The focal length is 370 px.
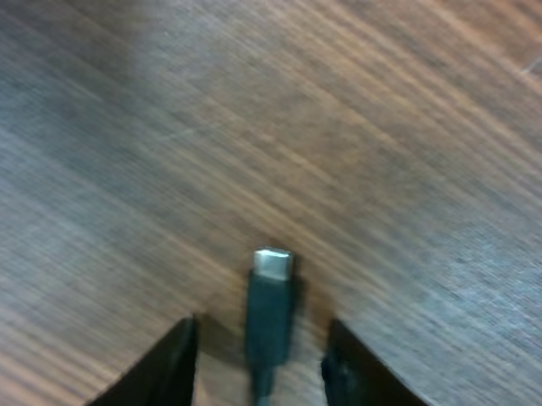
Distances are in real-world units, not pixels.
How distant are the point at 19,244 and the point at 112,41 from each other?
58 millimetres

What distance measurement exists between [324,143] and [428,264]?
39mm

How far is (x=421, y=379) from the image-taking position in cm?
9.9

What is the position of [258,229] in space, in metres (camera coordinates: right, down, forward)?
(-0.003, 0.006, 0.090)

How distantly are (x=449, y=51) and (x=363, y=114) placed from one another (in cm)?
2.2

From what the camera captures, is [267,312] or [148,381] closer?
[148,381]

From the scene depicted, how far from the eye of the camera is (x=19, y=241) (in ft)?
0.309

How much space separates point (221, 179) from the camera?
0.087 metres

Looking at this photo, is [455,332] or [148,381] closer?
[148,381]

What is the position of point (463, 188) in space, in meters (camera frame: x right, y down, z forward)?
(0.044, -0.003, 0.085)

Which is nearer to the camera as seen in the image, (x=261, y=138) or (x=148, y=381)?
(x=148, y=381)

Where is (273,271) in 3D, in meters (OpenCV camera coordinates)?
(0.001, 0.016, 0.089)

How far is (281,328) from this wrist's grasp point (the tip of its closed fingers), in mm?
7

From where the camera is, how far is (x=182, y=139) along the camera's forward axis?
0.279ft

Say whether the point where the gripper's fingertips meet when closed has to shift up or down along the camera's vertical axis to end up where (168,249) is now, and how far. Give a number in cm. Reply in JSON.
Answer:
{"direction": "up", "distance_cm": 2.3}

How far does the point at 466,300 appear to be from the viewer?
0.092 metres

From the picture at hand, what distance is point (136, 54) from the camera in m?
0.080

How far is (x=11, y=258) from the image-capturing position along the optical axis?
96 millimetres

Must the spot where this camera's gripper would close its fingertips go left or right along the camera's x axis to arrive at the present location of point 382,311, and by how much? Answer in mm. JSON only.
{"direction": "right", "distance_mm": 31}

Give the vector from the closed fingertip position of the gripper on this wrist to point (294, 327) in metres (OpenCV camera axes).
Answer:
(0.009, -0.002, 0.002)

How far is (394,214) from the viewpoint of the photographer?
0.087 m

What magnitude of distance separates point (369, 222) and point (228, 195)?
0.034m

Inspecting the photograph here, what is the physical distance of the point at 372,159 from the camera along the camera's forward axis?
0.084 m

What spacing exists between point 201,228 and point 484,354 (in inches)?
3.16

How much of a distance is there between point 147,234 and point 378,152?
59 mm
